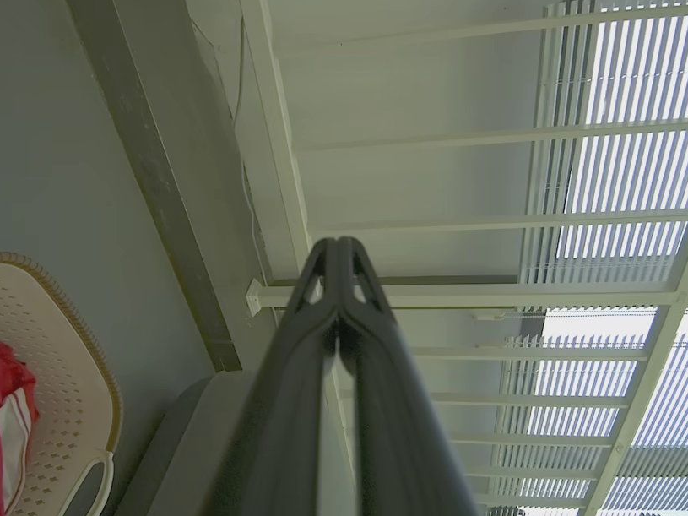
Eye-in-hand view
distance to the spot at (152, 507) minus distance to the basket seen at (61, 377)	13 centimeters
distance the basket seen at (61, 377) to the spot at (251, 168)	71 centimeters
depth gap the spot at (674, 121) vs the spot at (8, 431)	34 centimeters
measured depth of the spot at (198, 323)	93 centimeters
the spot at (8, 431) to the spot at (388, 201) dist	89 centimeters
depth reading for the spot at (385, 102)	96 centimeters
